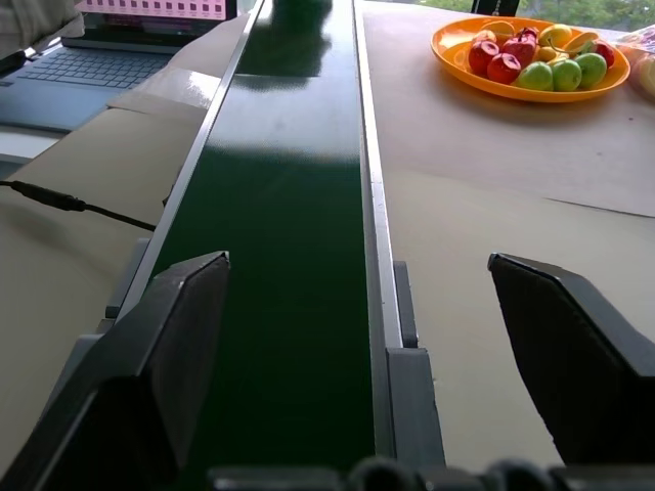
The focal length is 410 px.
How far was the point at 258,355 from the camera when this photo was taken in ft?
0.387

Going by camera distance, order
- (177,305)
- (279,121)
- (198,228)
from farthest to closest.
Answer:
(279,121) > (198,228) > (177,305)

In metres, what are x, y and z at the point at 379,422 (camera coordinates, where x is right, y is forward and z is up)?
(0.014, 0.110, -0.048)

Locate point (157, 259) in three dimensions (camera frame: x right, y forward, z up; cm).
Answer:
(-6.4, 15.0, -0.4)

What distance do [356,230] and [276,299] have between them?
4.7cm

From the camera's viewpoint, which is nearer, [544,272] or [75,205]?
[544,272]

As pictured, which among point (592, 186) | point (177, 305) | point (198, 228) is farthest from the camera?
point (592, 186)

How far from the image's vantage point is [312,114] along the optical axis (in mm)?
215

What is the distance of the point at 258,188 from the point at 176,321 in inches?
4.38

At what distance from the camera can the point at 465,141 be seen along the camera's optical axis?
330mm

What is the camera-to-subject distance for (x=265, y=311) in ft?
0.424

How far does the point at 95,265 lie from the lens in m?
0.235

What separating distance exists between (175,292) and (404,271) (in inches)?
3.76

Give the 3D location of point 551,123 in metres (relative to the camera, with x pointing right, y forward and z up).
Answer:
(0.198, 0.354, 0.111)

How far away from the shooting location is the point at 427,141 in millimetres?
329

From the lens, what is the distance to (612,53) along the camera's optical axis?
39.1 cm

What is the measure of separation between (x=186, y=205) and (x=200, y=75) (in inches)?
11.87

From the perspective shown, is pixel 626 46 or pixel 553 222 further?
pixel 626 46

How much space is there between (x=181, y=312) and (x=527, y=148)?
329 mm

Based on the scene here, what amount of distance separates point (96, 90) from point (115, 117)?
299mm

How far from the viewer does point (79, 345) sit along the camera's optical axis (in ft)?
0.396

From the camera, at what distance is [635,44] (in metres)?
0.402

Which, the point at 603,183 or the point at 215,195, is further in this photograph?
the point at 603,183
